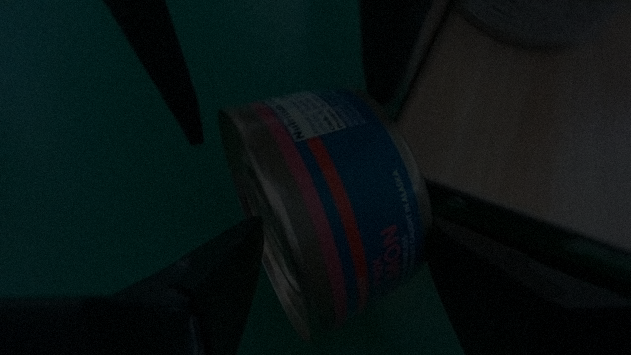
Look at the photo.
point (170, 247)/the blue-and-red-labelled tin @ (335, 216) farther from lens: Point (170, 247)
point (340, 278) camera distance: 9.0 centimeters
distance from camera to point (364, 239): 9.0 centimeters
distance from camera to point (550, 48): 16.2 centimeters
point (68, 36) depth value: 22.6 centimeters
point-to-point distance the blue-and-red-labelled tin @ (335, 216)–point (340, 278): 1.8 centimeters
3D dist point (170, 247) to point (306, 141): 10.9 centimeters
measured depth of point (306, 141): 9.1 centimeters
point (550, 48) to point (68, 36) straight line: 30.3 centimeters
